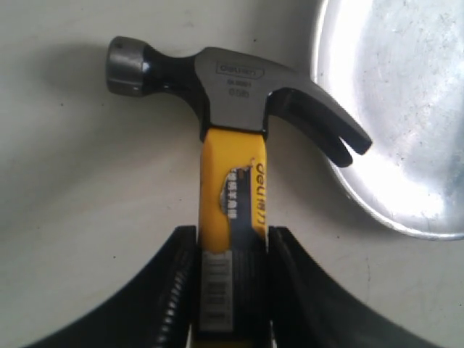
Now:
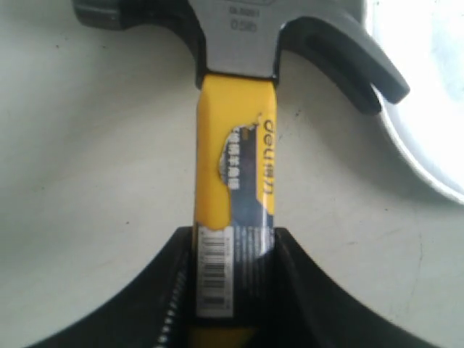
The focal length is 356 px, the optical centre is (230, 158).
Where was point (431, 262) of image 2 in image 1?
[377, 282]
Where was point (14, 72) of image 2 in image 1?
[23, 127]
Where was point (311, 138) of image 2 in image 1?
[275, 178]
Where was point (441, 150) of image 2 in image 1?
[378, 186]
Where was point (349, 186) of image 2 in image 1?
[307, 218]
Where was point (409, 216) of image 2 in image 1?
[357, 242]
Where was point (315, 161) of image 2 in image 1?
[278, 197]
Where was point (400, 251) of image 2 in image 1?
[352, 273]
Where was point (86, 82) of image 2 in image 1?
[86, 134]
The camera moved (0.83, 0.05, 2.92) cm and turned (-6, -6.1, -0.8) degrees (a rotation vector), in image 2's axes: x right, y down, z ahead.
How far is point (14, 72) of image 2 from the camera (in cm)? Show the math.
In image 1: (23, 127)
Lens distortion: small
With the camera's turn undone = (23, 127) rotated by (6, 6.1, 0.8) degrees = (69, 89)
Disparity in x = 69 - 14 = 55 px
Pixels from centre = 69 - 230 = -161 px
Depth = (focal length * move right - pixels from centre * move ahead) / disparity = (356 * 0.83 - (-161) * 2.92) / 55 = (295.48 - (-470.12)) / 55 = 765.6 / 55 = 13.9 cm
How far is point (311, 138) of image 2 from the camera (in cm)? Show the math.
In image 1: (275, 178)
Lens distortion: small
With the camera's turn undone = (275, 178) rotated by (6, 6.1, 0.8) degrees = (314, 142)
Disparity in y = 142 - 138 = 4 px, too small to triangulate
Estimated depth ~ 16.1 cm
